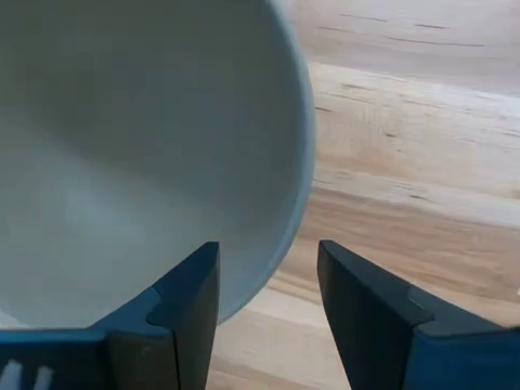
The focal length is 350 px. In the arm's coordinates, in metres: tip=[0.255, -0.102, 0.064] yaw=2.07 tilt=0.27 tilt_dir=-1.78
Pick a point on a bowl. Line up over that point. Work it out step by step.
Bowl: at (92, 152)
Where the gripper would land: (290, 205)
Offset right in the picture ≈ -0.097 m
Offset up in the picture ≈ 0.027 m
Picture right, in the arm's axes = (cos(yaw), sin(yaw)) = (cos(2.07), sin(2.07)) = (-0.479, 0.878)
Picture up, in the arm's axes = (-sin(yaw), cos(yaw)) = (-0.878, -0.479)
Move = offset right × picture right + offset up × picture up = -0.097 × (-0.479, 0.878) + 0.027 × (-0.878, -0.479) = (0.023, -0.098) m
Goal = tip + move = (0.255, -0.102) + (0.023, -0.098) = (0.278, -0.200) m
Distance to move = √(0.023² + (-0.098)²) = 0.101 m
Already lined up (within 0.02 m)? 0.101 ≥ 0.02, so no
